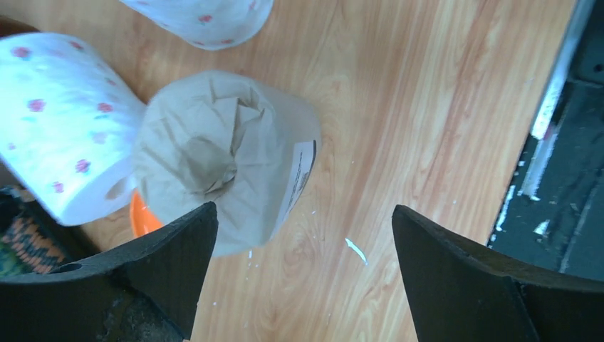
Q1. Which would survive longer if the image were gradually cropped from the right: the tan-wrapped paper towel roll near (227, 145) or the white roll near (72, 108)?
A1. the white roll

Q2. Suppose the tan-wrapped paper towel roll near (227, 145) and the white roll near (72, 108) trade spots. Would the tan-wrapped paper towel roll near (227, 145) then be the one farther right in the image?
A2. no

